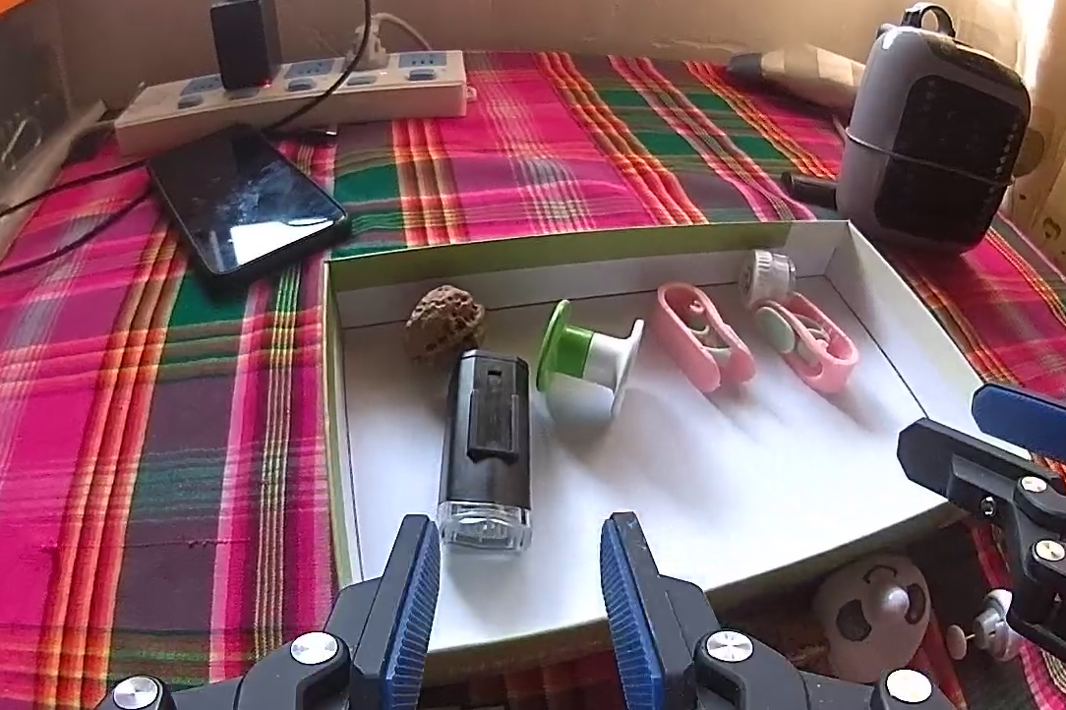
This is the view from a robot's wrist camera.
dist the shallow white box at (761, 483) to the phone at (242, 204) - 27.4 cm
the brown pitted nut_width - 2.9 cm
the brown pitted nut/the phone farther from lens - The phone
